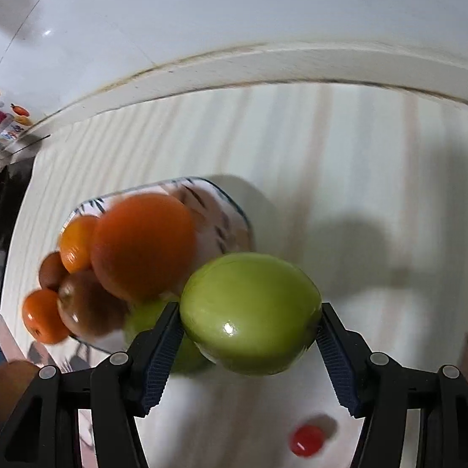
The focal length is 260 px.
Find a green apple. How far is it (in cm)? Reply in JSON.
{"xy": [248, 308], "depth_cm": 8.8}
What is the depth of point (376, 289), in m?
0.161
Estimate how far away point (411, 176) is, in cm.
16.7
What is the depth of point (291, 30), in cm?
17.5
